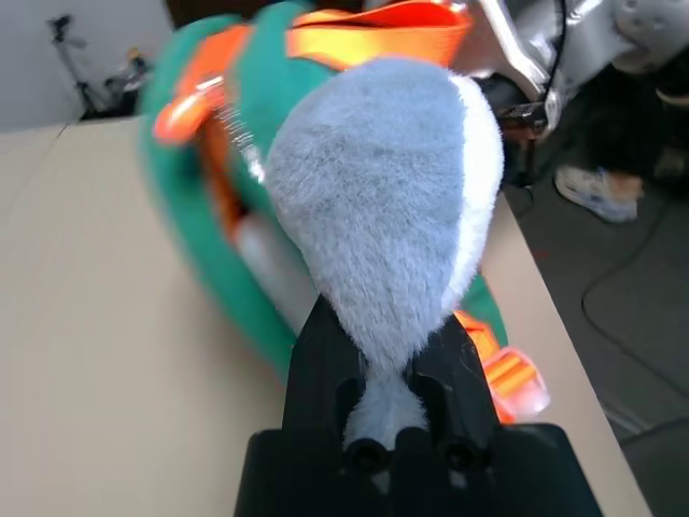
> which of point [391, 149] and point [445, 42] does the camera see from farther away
Point [445, 42].
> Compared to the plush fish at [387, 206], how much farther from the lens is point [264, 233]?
About 68 mm.
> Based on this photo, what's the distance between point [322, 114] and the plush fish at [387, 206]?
About 32 mm.
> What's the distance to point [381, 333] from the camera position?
About 99 mm.
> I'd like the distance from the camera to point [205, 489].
About 287 mm.
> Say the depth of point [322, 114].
About 114 mm.
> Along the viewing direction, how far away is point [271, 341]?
About 186 mm.
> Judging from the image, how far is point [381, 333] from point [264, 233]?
About 90 mm.
